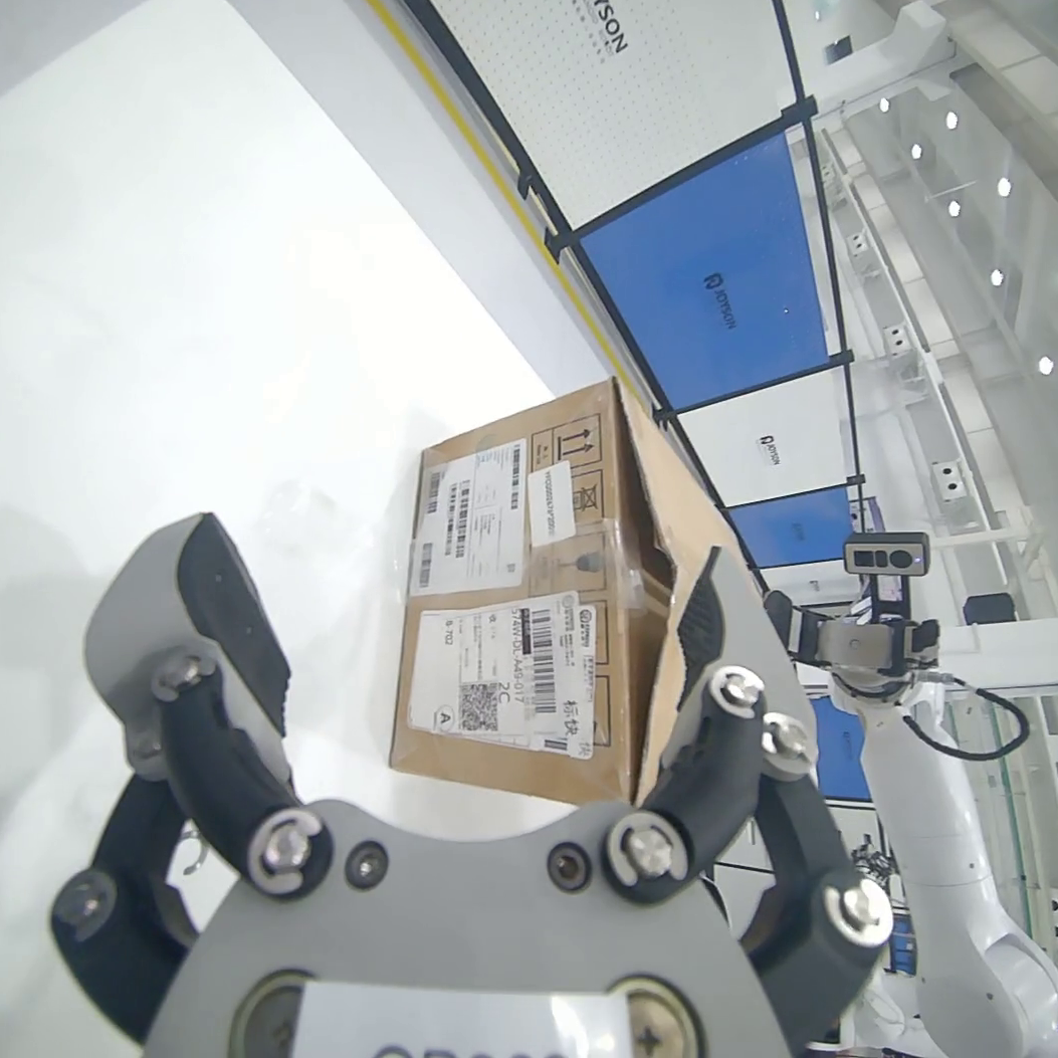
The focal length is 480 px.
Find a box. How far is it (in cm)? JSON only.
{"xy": [557, 529], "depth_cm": 28.1}
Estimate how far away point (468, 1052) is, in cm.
4.2
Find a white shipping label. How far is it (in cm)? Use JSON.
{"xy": [467, 544], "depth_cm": 32.1}
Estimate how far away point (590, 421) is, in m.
0.289
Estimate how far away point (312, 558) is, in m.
0.296
